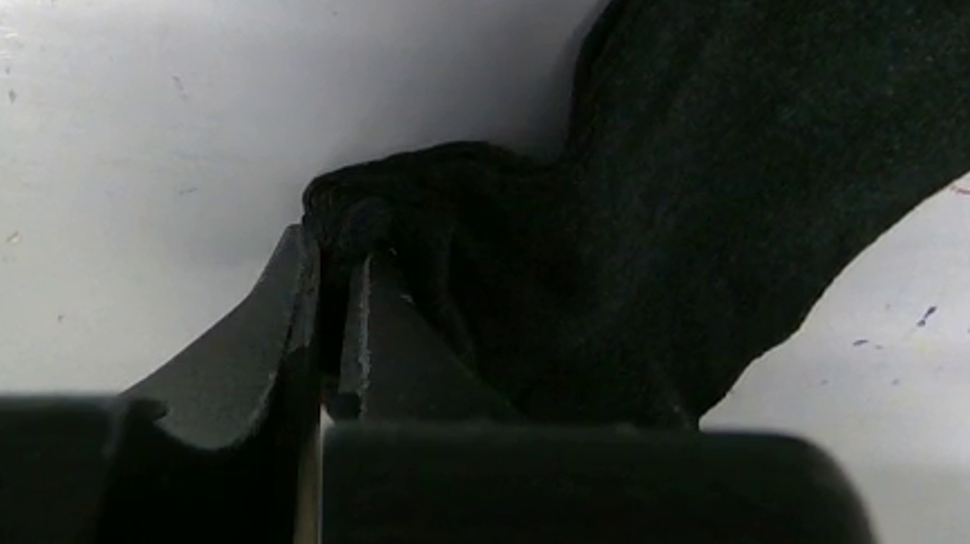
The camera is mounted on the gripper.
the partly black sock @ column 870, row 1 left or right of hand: right
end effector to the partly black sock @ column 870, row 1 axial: 29 mm
